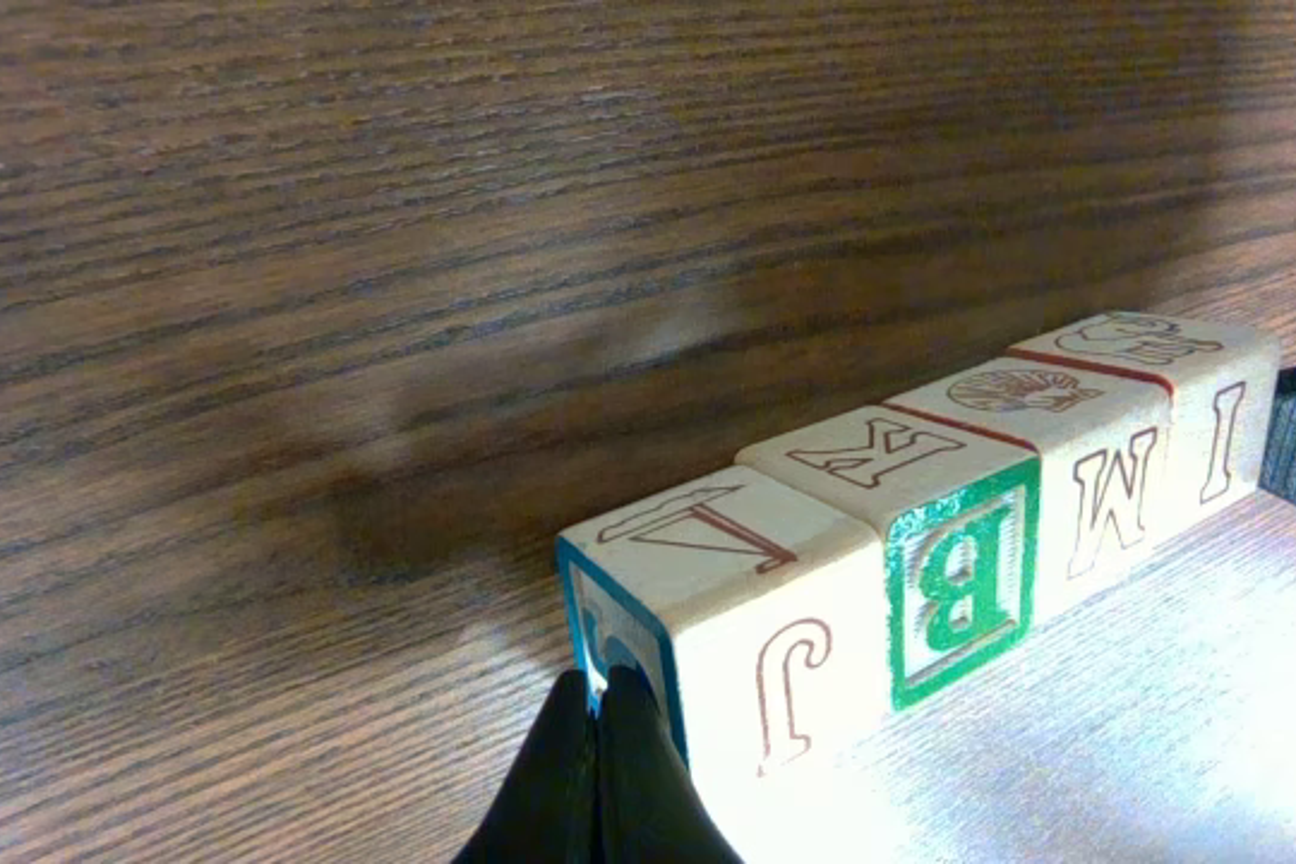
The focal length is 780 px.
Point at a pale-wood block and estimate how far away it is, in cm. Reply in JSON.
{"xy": [1078, 416], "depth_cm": 11.4}
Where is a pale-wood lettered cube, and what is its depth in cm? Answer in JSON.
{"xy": [942, 483], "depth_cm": 10.1}
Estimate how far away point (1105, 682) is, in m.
0.195
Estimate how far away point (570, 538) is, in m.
0.104
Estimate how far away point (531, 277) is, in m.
0.098
